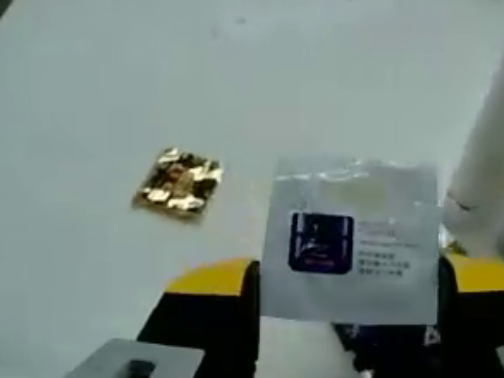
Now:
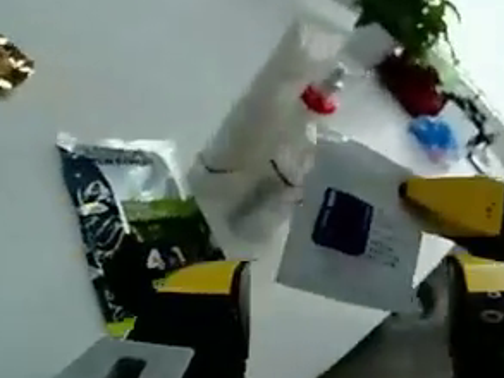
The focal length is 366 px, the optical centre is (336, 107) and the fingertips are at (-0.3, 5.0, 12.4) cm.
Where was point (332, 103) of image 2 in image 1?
out of view
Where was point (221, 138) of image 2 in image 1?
[471, 169]
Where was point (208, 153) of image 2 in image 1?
[460, 189]
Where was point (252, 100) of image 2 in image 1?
[497, 117]
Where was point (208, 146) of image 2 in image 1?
[458, 182]
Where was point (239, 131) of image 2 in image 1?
[492, 159]
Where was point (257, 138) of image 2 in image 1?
out of view
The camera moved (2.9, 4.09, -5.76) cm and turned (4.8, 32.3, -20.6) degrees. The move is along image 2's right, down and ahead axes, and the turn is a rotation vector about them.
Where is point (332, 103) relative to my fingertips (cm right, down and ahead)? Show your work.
In image 1: out of view, so can't triangulate
Estimated depth ≈ 32.0 cm
Right of the camera = (x − centre x) × depth ÷ focal length = (332 − 336) × 32.0 ÷ 366 = -0.3 cm
Down from the camera = (y − centre y) × depth ÷ focal length = (103 − 107) × 32.0 ÷ 366 = -0.3 cm
From the fingertips = (right, down, depth) − fingertips = (-0.3, -0.3, 32.0) − (-0.3, 5.0, 12.4) = (0.0, -5.3, 19.6) cm
Between the fingers? no
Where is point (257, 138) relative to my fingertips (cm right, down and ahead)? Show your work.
In image 1: out of view, so can't triangulate
Estimated depth ≈ 28.8 cm
Right of the camera ≈ -6.4 cm
Down from the camera ≈ 2.5 cm
From the fingertips = (right, down, depth) − fingertips = (-6.4, 2.5, 28.8) − (-0.3, 5.0, 12.4) = (-6.1, -2.5, 16.4) cm
Between the fingers? no
